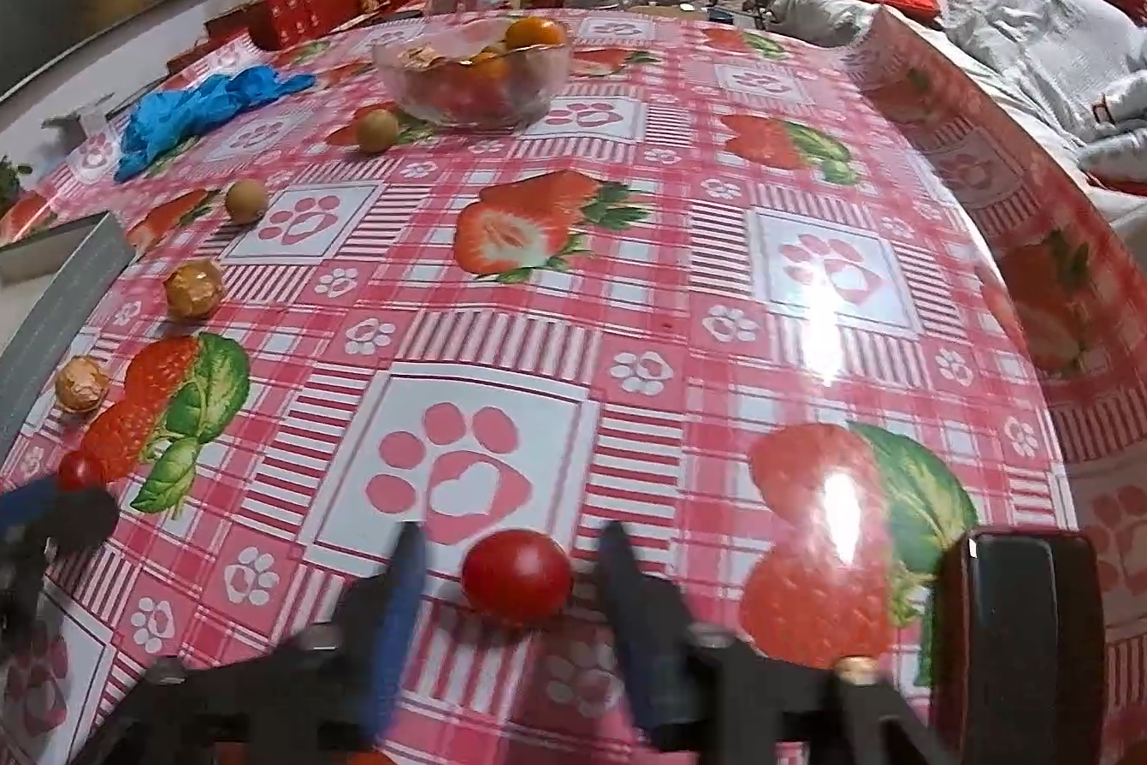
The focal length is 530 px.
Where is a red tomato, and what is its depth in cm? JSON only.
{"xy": [515, 575], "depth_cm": 10.9}
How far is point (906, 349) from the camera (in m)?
0.157
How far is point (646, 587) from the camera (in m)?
0.094
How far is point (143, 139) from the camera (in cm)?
38.0
